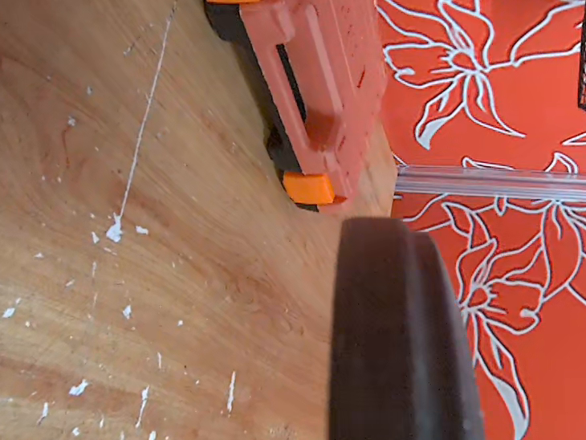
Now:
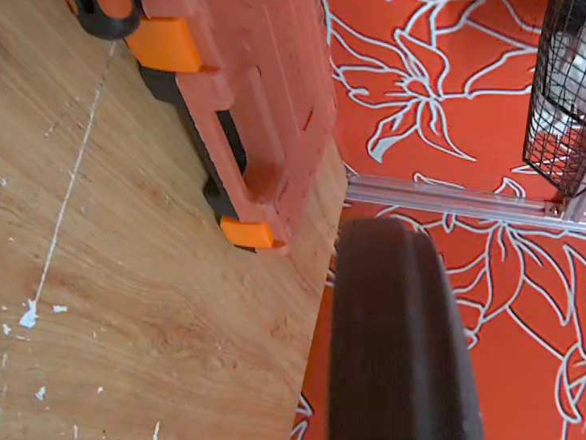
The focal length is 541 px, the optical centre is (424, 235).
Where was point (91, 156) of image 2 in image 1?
[164, 84]
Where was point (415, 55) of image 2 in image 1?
[459, 23]
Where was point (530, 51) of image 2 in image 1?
[576, 4]
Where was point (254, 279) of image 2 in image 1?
[316, 247]
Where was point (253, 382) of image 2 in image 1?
[319, 355]
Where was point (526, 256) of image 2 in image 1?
[584, 233]
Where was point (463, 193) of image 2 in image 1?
[513, 174]
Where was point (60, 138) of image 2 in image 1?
[137, 60]
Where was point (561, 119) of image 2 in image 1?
out of view
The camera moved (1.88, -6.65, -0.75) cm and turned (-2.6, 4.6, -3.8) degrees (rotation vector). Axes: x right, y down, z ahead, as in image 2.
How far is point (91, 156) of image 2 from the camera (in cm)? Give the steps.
Match in image 1: (164, 84)
Lens distortion: small, but non-square pixels can throw off triangulation
Estimated depth ≈ 31.0 cm
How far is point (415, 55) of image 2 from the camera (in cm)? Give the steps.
Match in image 1: (459, 23)
Lens distortion: small, but non-square pixels can throw off triangulation
Estimated depth ≈ 67.6 cm
